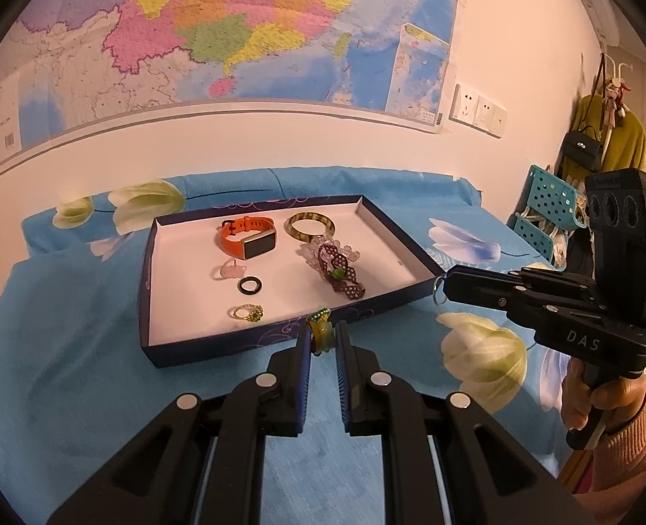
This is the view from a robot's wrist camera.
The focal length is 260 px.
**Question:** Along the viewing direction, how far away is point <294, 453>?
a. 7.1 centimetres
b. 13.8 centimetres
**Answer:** b

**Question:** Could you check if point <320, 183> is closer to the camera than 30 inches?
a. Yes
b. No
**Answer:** a

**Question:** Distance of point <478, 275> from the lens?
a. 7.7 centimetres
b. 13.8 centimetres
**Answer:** b

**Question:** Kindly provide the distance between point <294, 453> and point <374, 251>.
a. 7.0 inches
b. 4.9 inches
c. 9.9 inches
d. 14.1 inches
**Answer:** c

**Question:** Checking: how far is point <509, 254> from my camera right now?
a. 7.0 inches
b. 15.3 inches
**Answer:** b

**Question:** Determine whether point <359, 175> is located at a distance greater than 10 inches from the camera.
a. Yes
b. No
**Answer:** a

